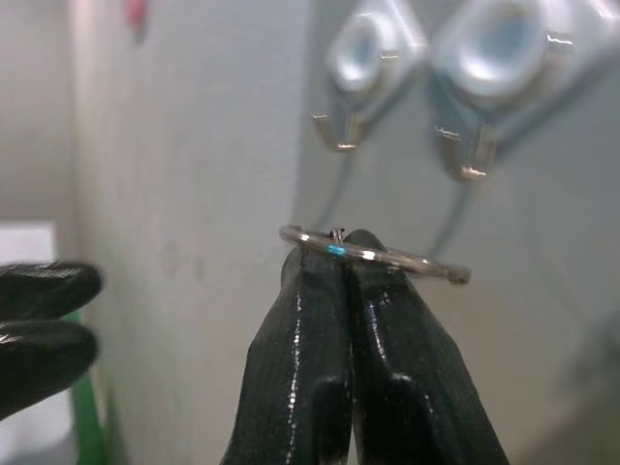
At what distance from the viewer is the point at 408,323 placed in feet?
0.214

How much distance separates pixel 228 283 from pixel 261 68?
0.180 metres

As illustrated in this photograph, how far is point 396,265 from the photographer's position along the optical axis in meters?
0.078

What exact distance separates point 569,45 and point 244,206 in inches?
9.25

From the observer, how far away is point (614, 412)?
4.18 inches

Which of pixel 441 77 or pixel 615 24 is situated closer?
pixel 615 24

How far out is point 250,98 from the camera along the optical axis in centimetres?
27.3

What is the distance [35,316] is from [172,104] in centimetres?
31.1

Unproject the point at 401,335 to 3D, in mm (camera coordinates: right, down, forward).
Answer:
(15, 17, 63)

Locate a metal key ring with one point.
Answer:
(372, 253)

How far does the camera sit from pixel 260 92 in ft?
0.854

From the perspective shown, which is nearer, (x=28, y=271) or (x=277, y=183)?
(x=28, y=271)

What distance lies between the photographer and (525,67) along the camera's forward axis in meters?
0.107

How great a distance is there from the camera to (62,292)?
16.6 cm

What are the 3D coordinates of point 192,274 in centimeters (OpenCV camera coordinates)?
(-12.2, 5.0, 41.7)

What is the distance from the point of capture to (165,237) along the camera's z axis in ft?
1.614

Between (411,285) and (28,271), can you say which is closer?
(411,285)

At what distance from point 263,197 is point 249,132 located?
4.8 centimetres
